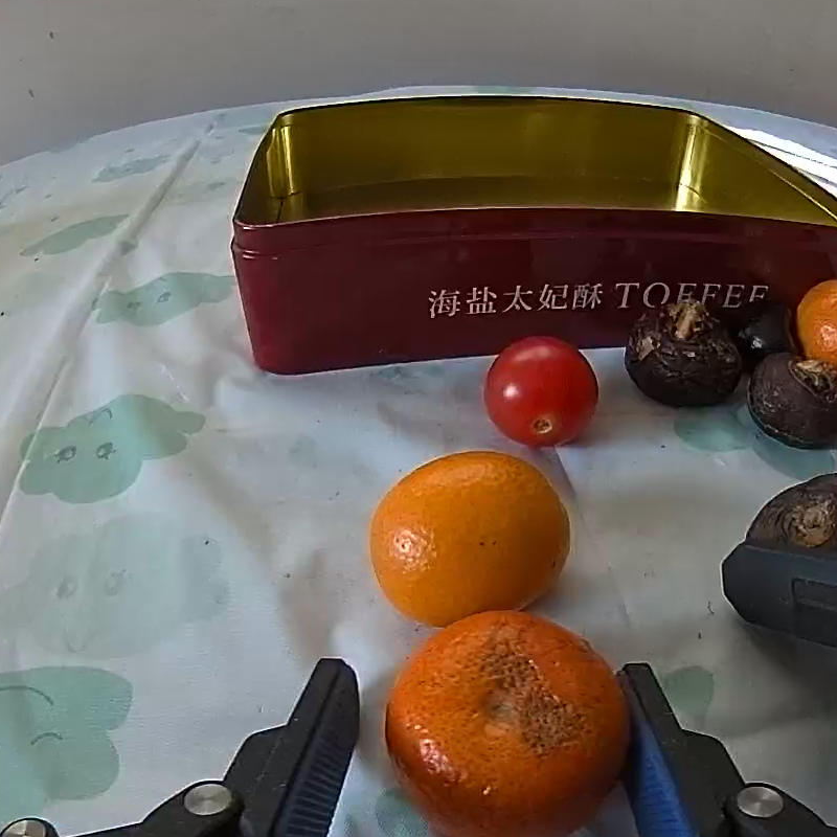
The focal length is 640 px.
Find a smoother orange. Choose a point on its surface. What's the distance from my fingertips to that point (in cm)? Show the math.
Where the fingertips would meet: at (481, 677), depth ≈ 13.1 cm
Smoother orange: at (469, 537), depth ≈ 12.2 cm
Forward = object depth - fingertip depth = 12.2 - 13.1 = -0.9 cm
Right of the fingertips ≈ -0.2 cm
Down from the fingertips ≈ -3.0 cm
Distance = √(forward² + right² + down²) = √((-0.9)² + (-0.2)² + (-3.0)²) = 3.1 cm
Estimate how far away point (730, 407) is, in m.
0.20
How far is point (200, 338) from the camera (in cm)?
21.2
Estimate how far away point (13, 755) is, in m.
0.11
